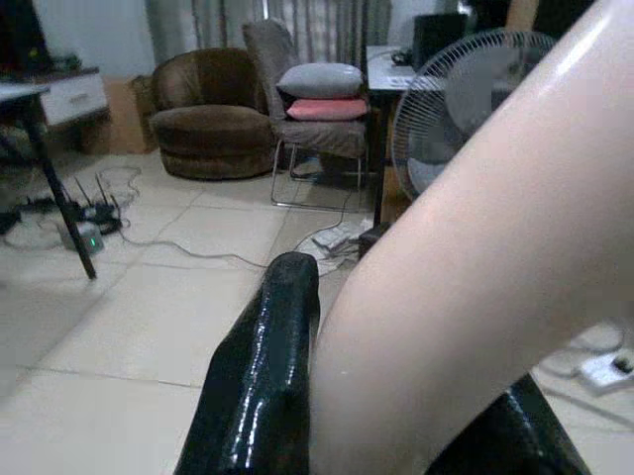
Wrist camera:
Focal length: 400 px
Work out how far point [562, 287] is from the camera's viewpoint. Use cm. 6cm
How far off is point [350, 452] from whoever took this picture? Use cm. 6cm
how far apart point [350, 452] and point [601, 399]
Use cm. 116cm
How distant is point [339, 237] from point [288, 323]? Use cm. 139cm
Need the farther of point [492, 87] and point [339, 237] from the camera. Point [339, 237]
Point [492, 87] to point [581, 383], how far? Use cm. 74cm
